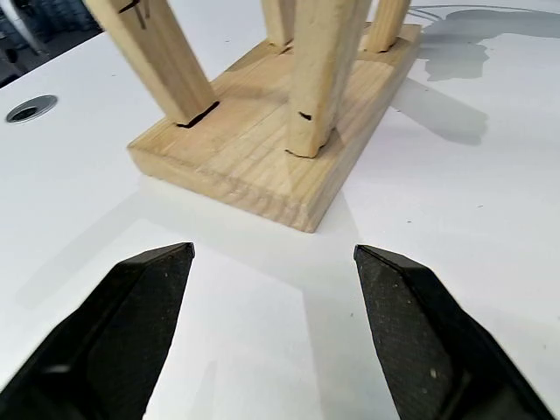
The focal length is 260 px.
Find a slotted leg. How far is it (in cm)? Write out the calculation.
Location: (144, 30)
Edge pixels: (132, 66), (181, 30)
Apparent size = √((181 − 132)² + (66 − 30)²) = 61 px
Real size ≈ 3.9 cm
Depth = focal length × real size ÷ apparent size = 260 × 3.9 ÷ 61 = 16.6 cm
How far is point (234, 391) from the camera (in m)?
0.11
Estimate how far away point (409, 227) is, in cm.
14.8
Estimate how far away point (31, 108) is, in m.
0.30
